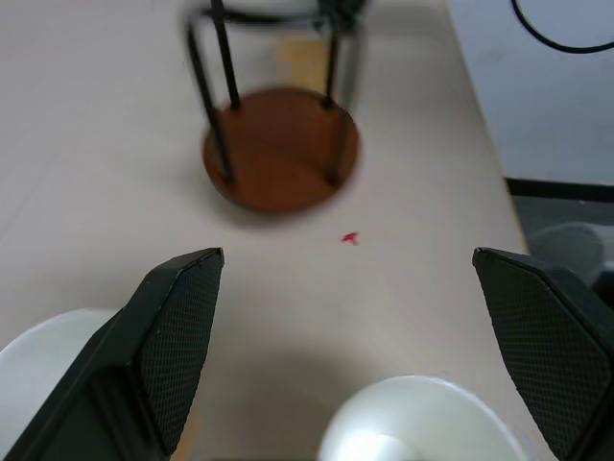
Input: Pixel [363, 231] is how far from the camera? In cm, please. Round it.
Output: approximately 28 centimetres
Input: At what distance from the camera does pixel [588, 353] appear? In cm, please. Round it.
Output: approximately 6 centimetres
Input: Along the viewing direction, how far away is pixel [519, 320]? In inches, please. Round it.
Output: approximately 3 inches
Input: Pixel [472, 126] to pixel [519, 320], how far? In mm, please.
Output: approximately 321 millimetres
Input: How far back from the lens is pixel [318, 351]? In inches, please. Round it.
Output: approximately 9 inches
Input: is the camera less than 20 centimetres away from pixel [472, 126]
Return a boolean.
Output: false
